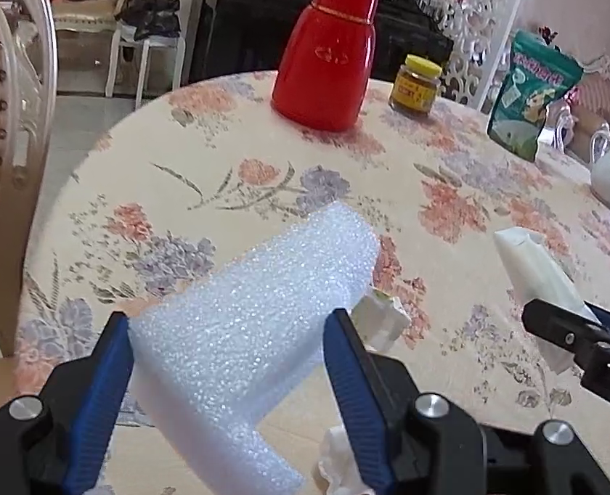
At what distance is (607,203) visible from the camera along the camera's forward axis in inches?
33.10

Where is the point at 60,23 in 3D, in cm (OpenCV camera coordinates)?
(-137.2, -129.1, 206.3)

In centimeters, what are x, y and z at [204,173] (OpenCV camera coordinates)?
(-10.5, -7.8, 45.6)

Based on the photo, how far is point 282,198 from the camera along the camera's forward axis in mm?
463

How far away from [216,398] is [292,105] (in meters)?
0.583

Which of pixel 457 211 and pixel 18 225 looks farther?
pixel 457 211

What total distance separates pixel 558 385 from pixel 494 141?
26.38 inches

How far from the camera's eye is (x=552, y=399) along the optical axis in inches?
13.42

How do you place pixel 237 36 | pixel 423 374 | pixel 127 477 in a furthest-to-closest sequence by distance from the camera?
pixel 237 36, pixel 423 374, pixel 127 477

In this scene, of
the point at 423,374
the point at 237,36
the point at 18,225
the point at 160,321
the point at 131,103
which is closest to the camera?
the point at 160,321

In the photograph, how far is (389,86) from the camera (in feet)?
3.273

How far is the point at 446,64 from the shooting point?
8.688 feet

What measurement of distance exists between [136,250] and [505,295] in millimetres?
368

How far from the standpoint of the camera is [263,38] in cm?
219.1

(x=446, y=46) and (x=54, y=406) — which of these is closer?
(x=54, y=406)

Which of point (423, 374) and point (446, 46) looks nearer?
point (423, 374)

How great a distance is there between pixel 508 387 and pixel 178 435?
0.317m

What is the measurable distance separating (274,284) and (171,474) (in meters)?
0.151

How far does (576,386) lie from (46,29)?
63.7cm

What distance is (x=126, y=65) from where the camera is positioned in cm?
228.8

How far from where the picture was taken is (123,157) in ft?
1.431

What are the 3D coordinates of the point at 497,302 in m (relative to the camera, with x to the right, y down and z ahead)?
(0.201, 0.058, 0.431)

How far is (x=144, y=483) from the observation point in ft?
0.656
